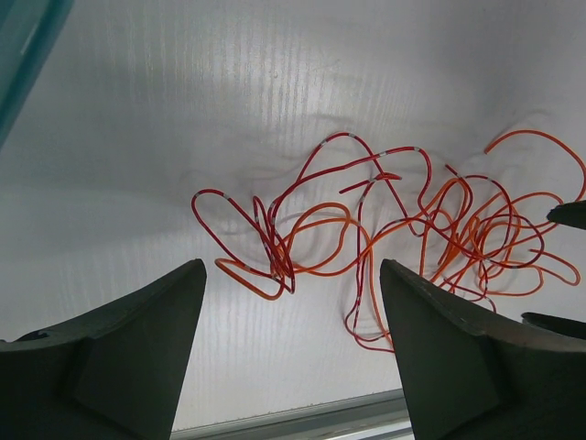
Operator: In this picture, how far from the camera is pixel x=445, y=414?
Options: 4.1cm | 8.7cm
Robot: 8.7cm
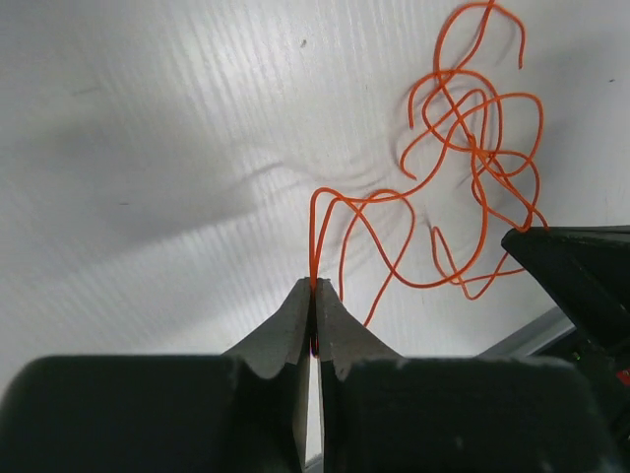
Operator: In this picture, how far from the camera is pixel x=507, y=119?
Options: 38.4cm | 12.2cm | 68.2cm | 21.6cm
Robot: 21.6cm
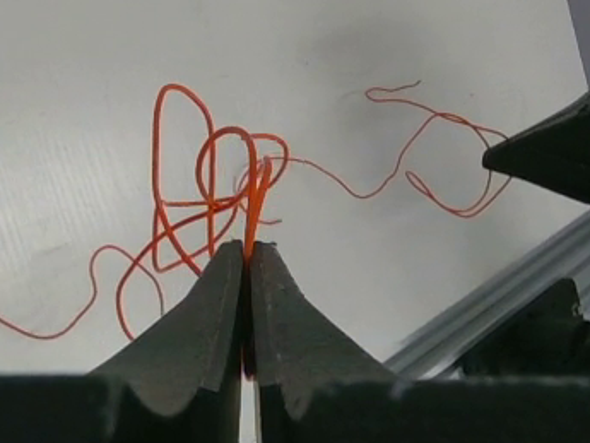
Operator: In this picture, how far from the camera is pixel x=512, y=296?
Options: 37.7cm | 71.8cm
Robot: 71.8cm
